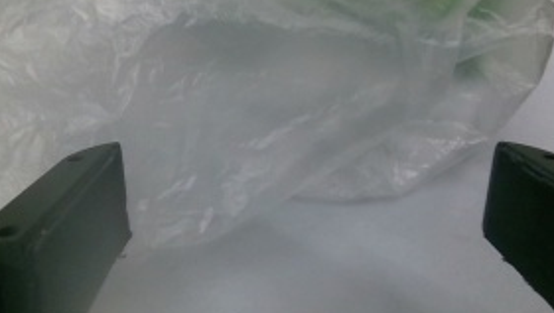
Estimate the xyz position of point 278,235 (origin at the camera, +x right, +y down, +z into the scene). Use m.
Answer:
(0.001, 0.027, 0.147)

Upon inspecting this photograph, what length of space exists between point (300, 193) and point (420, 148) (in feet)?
0.142

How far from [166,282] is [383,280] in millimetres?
70

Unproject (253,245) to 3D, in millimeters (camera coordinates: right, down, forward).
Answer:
(-8, 30, 145)

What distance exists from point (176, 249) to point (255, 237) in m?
0.026

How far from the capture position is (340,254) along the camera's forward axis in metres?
0.144

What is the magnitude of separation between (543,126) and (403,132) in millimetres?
70

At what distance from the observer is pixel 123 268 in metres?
0.139

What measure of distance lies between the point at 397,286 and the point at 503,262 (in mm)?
37

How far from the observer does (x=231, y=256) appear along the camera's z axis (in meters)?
0.143

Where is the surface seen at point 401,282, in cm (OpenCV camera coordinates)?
(4.0, 4.0, 14.0)

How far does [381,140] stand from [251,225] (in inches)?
2.06

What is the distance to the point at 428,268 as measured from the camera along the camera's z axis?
0.468 ft

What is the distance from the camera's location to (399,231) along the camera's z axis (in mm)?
149

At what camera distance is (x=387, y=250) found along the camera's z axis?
14.5 centimetres

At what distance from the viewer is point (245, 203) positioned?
0.134m

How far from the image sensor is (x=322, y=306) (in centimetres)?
13.6

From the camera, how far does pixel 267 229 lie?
0.148m
